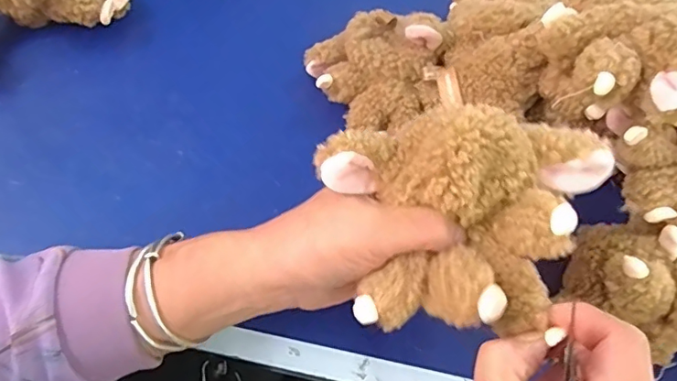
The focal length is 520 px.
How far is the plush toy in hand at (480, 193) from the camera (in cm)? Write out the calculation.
Endpoints: (314, 164), (614, 164)
True size: about 14.6 cm
Size in pixels = 614 - 314 = 300 px
Distance = focal length * true size / size in pixels = 520 * 14.6 / 300 = 25.3 cm
